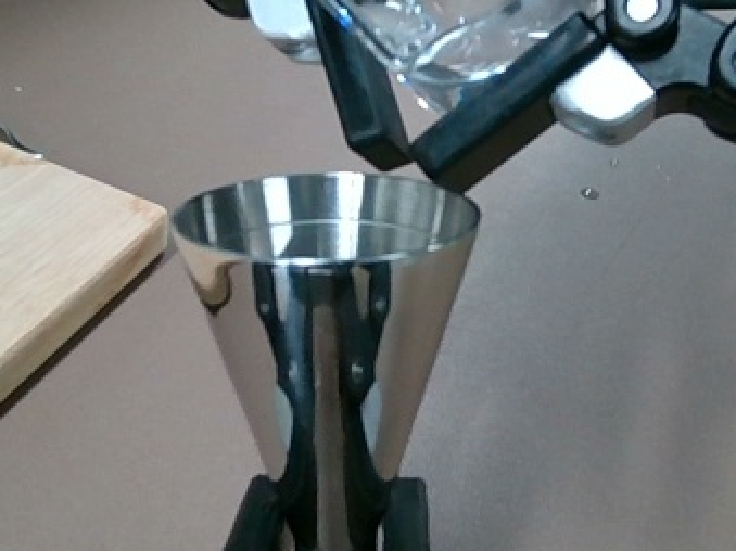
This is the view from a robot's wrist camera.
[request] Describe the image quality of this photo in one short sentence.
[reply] The photo is slightly soft and grainy, but the main objects are easy to make out.
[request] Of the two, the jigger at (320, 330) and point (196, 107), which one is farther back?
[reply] point (196, 107)
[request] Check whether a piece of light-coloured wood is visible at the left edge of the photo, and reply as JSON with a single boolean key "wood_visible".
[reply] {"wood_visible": true}
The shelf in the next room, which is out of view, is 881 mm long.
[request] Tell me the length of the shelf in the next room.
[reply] The shelf in the next room is 881 mm long.
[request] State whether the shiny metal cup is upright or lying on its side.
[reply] Upright
